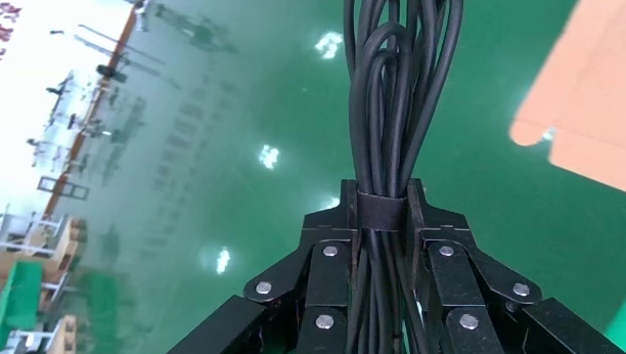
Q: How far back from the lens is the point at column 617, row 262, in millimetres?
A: 442mm
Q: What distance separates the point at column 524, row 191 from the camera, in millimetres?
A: 543mm
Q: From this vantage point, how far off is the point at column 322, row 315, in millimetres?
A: 97mm
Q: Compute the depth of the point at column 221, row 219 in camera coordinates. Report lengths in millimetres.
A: 1243mm
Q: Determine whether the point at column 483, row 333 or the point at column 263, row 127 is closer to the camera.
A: the point at column 483, row 333
